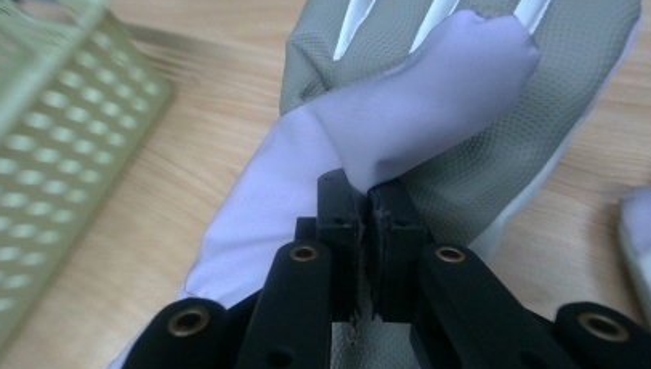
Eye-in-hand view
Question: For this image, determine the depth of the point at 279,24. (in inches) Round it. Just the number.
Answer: 11

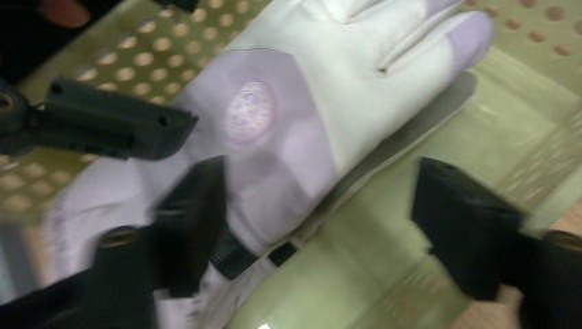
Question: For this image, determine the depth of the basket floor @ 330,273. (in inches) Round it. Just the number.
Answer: 7

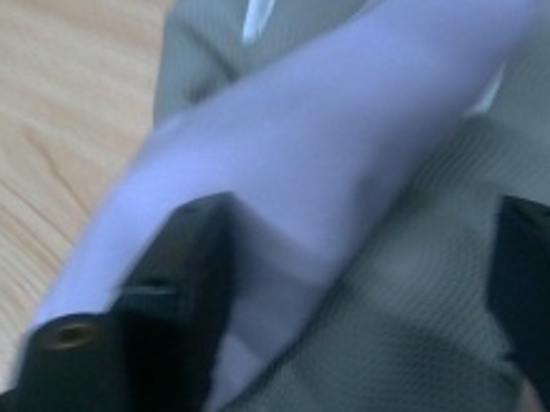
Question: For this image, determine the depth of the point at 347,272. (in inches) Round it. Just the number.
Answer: 4

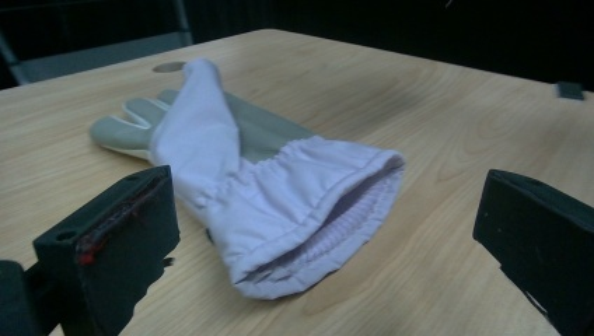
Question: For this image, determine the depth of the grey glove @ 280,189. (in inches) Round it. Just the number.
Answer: 6

